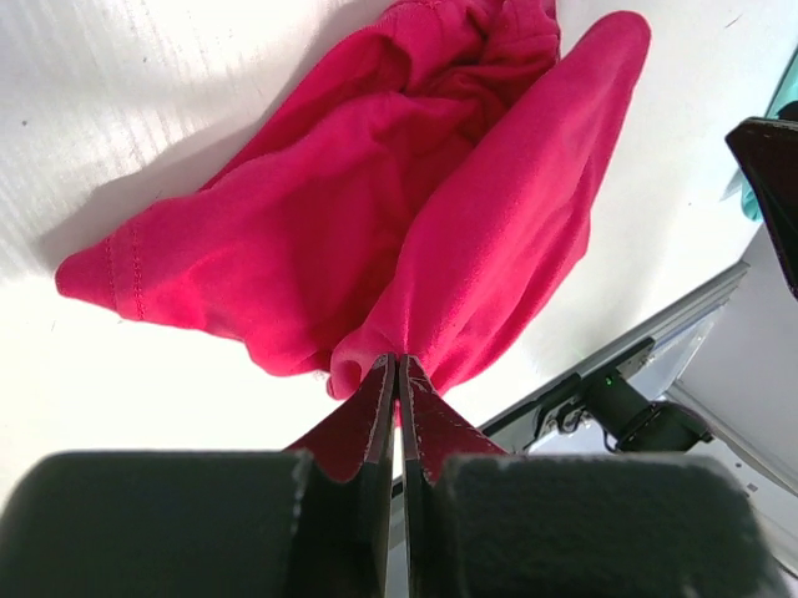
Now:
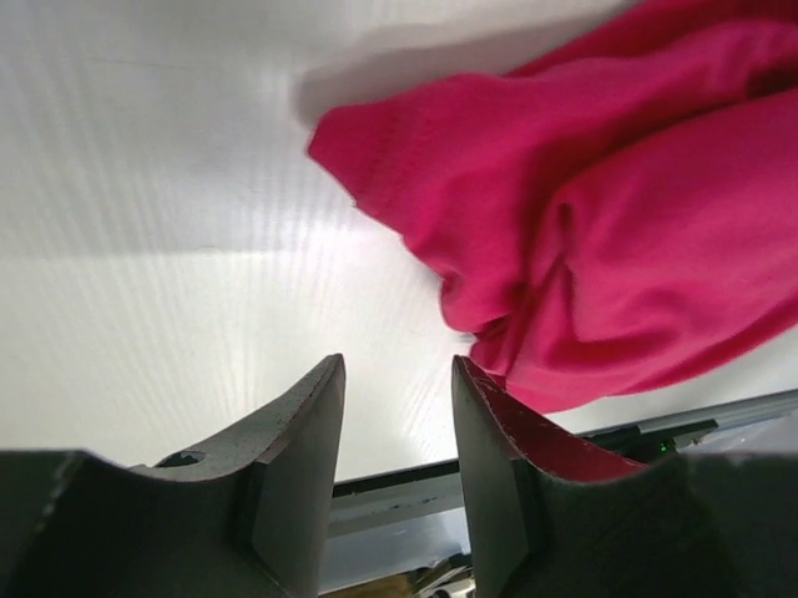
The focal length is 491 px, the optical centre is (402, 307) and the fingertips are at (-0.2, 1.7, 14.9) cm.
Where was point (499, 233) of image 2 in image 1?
[256, 298]
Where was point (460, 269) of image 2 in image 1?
[237, 335]
